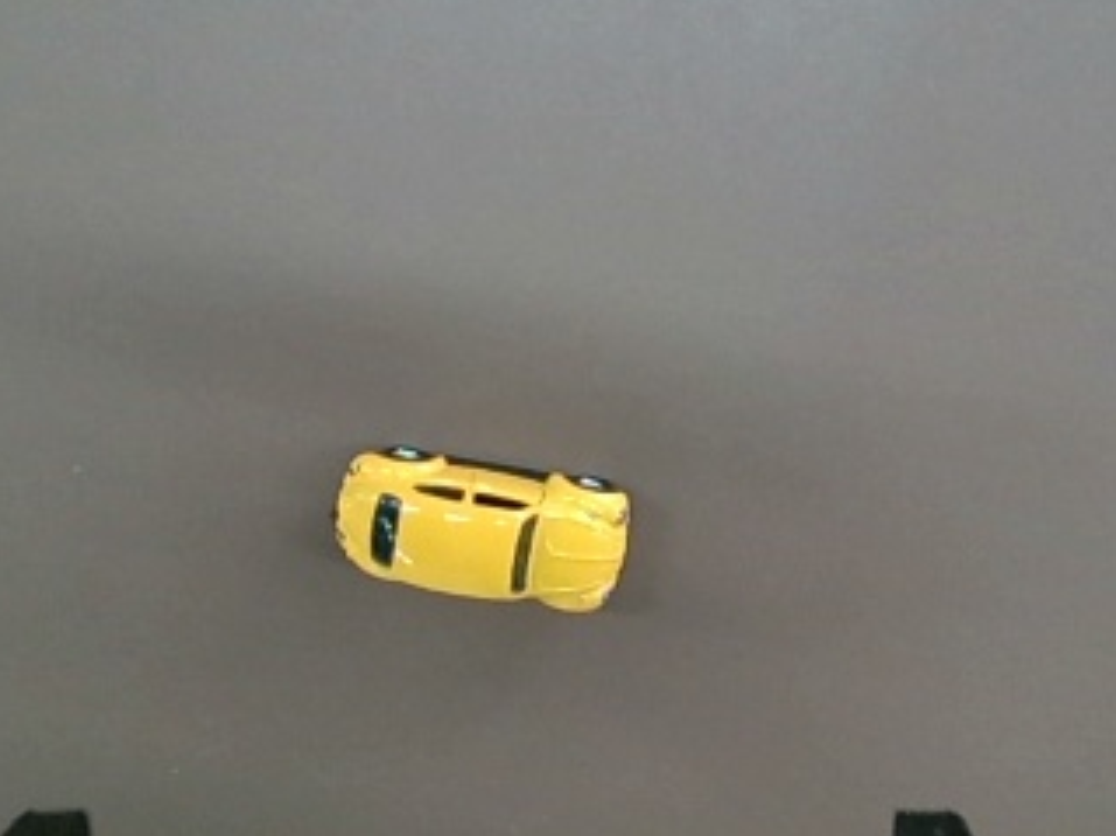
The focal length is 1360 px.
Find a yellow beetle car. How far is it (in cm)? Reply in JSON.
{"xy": [442, 522], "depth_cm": 47.2}
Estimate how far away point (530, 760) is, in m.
0.529
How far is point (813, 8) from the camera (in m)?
0.476
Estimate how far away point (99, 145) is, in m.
0.482
